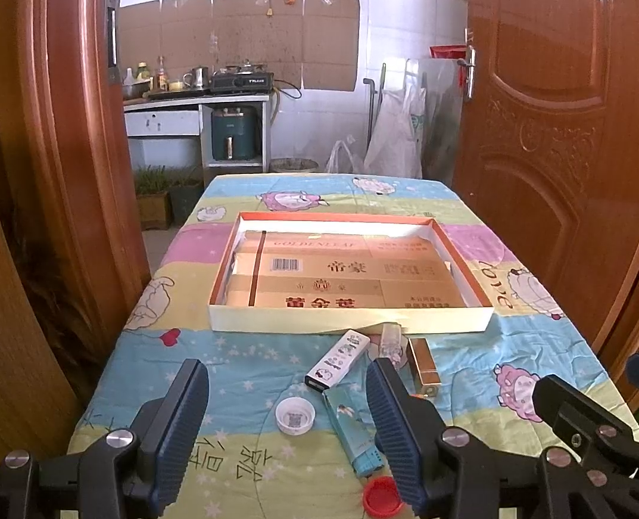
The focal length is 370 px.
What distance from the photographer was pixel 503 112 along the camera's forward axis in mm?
910

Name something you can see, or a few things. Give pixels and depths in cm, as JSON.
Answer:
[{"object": "teal lighter", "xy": [352, 425], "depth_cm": 26.1}, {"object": "white tube box", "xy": [337, 359], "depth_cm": 32.3}, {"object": "gold case", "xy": [424, 362], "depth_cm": 31.3}, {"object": "shallow box tray", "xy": [355, 322], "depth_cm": 35.9}]

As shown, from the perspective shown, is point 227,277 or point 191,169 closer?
point 227,277

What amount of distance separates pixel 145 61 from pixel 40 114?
223.6 cm

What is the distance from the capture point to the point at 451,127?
1.663 meters

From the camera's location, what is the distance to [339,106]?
2.142 meters

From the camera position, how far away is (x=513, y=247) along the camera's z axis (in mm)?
917

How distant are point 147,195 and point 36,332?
186.7cm

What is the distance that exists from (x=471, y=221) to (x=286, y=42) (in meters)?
1.863

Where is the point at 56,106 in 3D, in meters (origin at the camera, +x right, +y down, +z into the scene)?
(-0.211, -0.129, 0.223)

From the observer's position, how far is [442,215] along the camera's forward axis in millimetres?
662

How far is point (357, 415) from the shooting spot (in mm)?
271

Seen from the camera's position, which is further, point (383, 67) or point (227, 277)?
point (383, 67)

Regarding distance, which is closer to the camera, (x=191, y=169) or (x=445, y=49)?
(x=445, y=49)

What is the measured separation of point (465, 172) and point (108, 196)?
3.748 feet

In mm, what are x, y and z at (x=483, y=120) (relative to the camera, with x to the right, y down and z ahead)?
(529, -443, 1024)

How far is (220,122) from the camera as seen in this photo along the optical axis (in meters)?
1.799

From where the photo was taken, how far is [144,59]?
1899 mm
